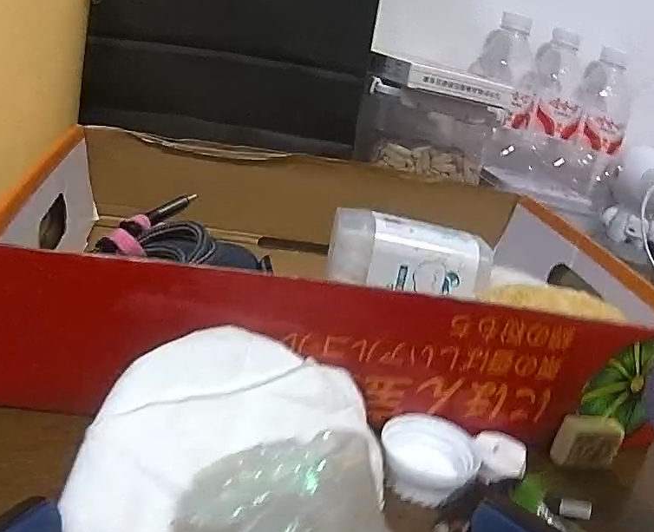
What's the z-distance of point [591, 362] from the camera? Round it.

27 cm.

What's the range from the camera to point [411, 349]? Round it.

25 cm.

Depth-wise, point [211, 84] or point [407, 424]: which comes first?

Point [407, 424].

